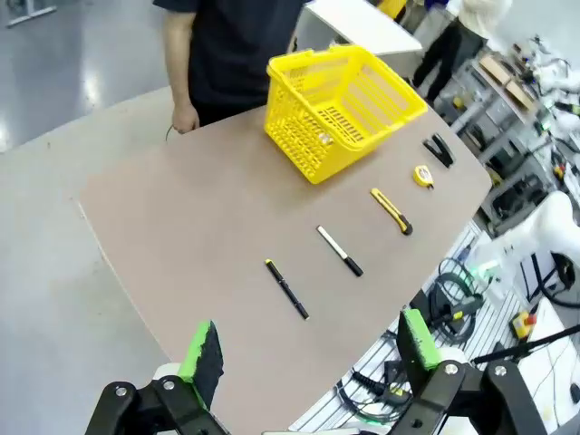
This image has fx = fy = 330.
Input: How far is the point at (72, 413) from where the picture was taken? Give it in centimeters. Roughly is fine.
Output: 96 cm
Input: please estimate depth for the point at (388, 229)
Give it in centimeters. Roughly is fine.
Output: 76 cm
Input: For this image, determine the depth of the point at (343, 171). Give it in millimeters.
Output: 798 mm
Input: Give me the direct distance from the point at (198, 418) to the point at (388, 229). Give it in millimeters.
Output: 731 mm
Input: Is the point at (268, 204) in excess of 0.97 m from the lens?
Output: no
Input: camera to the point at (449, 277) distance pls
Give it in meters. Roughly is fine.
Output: 0.95 m
